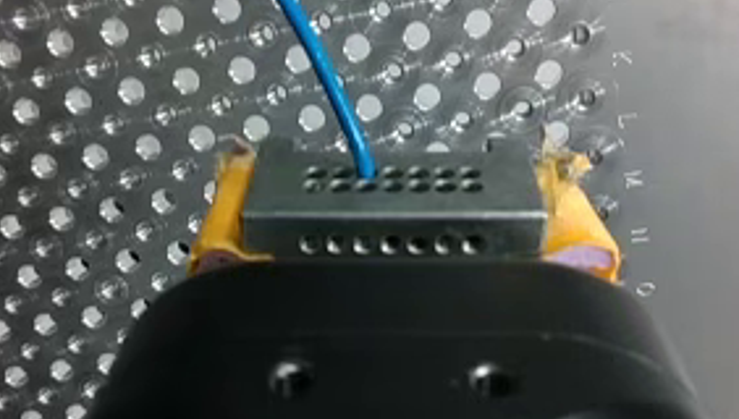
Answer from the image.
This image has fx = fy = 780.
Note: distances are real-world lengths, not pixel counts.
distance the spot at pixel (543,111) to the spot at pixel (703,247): 7.3 centimetres.
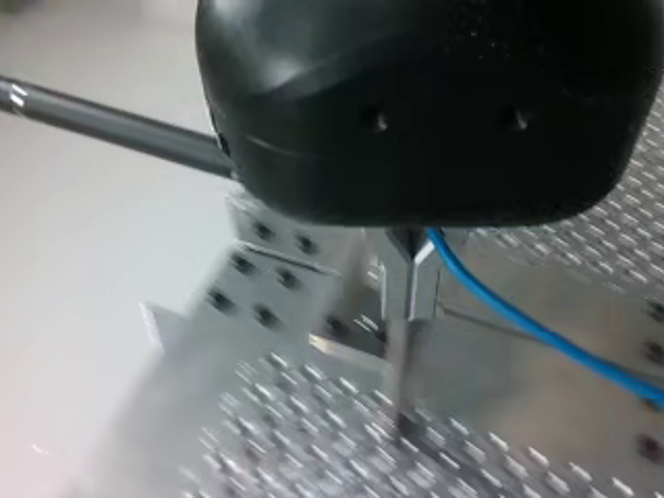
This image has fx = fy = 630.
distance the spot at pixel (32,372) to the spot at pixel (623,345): 107.6 centimetres.
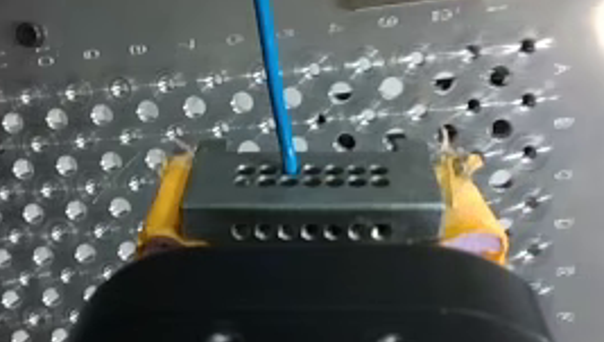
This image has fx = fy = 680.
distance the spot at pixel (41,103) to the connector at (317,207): 21.3 centimetres.
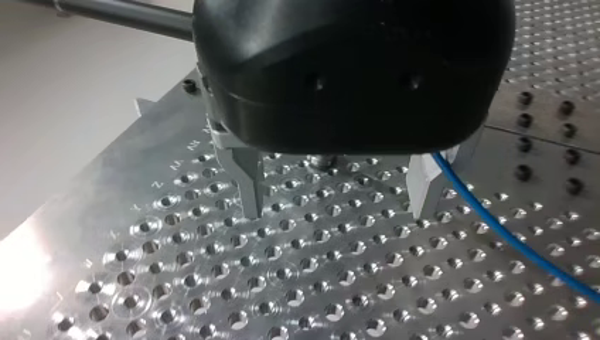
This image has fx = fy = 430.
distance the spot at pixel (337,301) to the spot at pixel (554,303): 10.6 centimetres.
